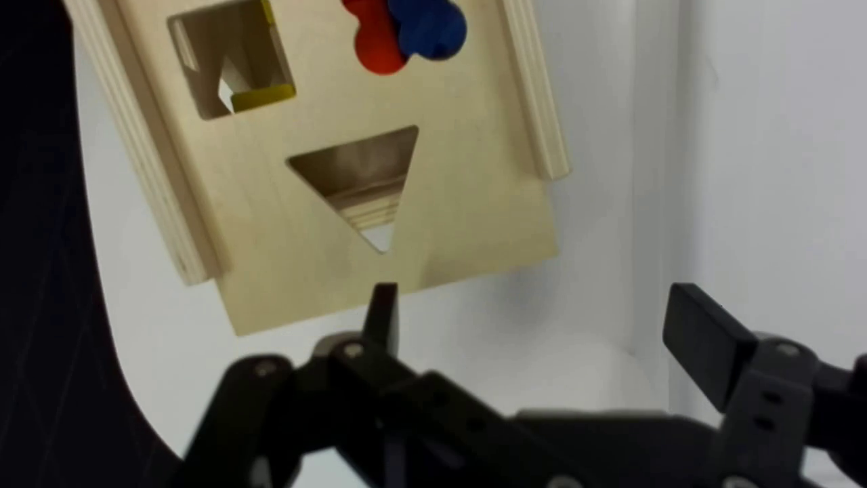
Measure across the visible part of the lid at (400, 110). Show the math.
Physical span ≈ 13.9 cm
Endpoints: (136, 174), (547, 75)
Apparent span = √((547 − 136)² + (174 − 75)²) = 423 px
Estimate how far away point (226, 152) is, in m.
0.173
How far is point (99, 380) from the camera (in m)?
1.154
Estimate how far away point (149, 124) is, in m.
0.162
